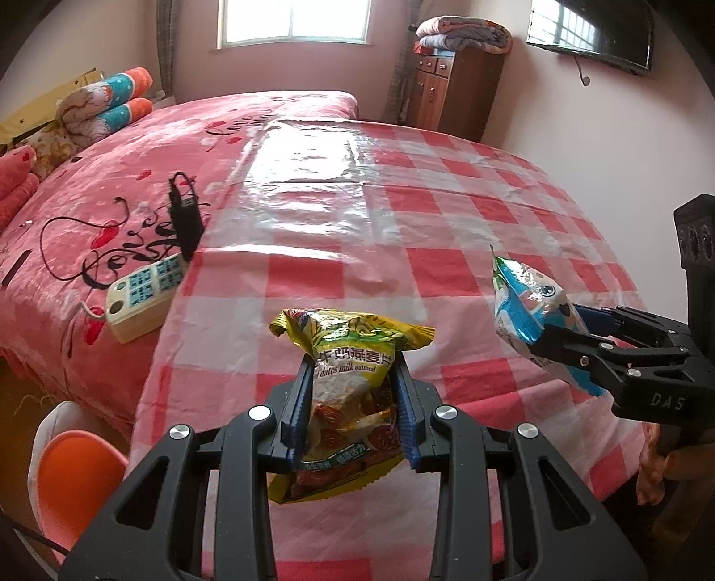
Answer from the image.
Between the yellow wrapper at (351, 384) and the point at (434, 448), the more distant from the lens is the yellow wrapper at (351, 384).
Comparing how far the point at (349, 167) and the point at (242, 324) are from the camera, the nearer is the point at (242, 324).
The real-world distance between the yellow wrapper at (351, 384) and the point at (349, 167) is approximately 30 cm.
